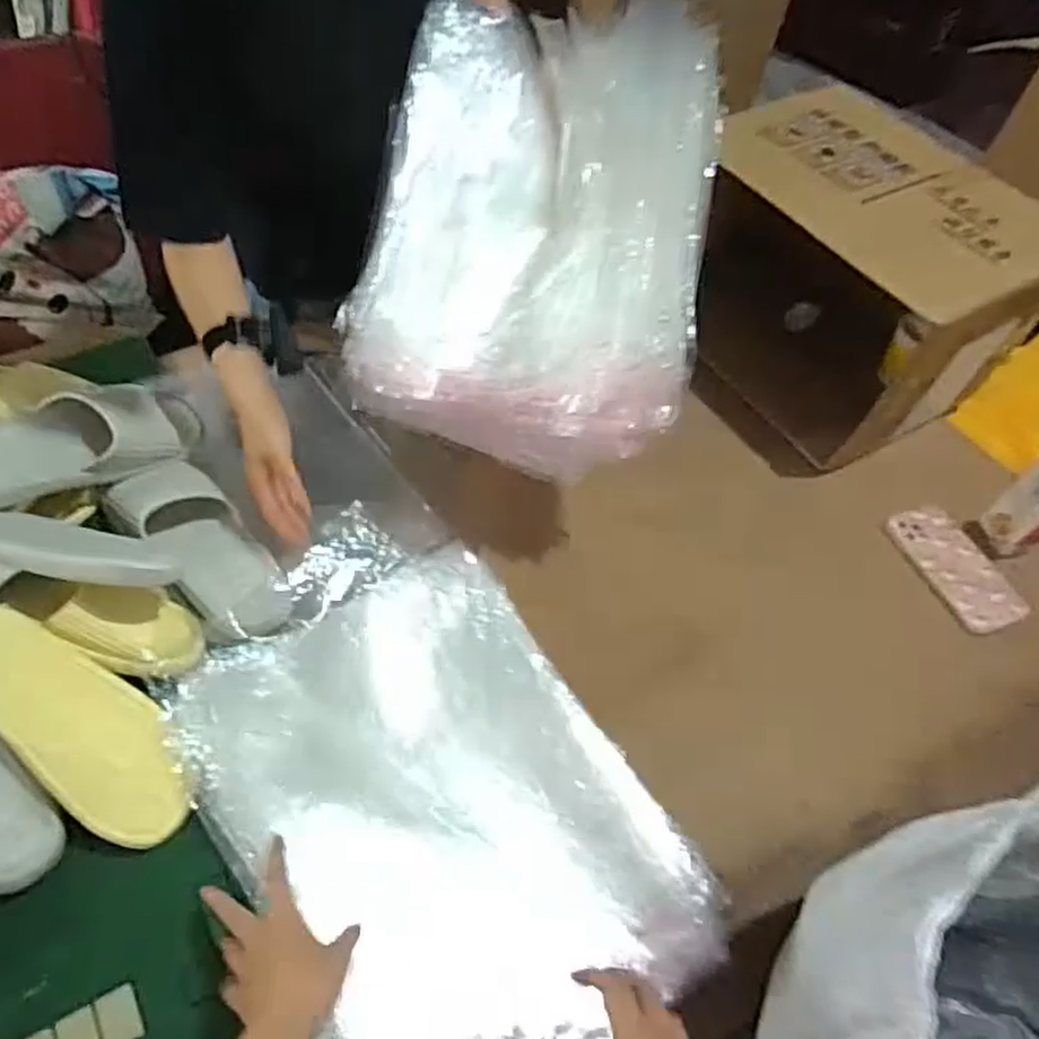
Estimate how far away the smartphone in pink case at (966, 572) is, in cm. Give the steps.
Edges: (905, 511), (1006, 628)
True size parallel to the image plane ≈ 17.8 cm
Size in pixels = √((1006 - 905)² + (628 - 511)²) = 155 px
Focal length ≈ 780 px
Depth = focal length × true size / size in pixels = 780 × 17.8 / 155 = 89.6 cm
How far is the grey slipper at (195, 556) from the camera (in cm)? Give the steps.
Edges: (133, 472), (277, 628)
True size parallel to the image plane ≈ 22.5 cm
Size in pixels = √((277 - 133)² + (628 - 472)²) = 212 px
Depth = focal length × true size / size in pixels = 780 × 22.5 / 212 = 82.8 cm
